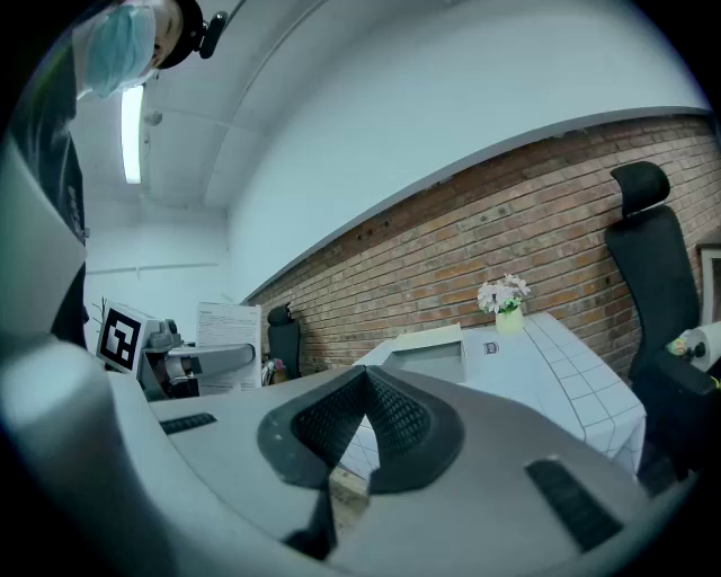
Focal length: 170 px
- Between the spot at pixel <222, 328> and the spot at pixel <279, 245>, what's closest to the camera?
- The spot at pixel <222, 328>
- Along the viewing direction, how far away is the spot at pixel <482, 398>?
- 61 mm
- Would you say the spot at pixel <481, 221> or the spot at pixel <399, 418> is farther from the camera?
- The spot at pixel <481, 221>
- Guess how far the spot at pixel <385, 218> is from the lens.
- 901 mm
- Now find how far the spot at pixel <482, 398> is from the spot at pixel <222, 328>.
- 261 mm
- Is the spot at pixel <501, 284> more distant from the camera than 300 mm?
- Yes
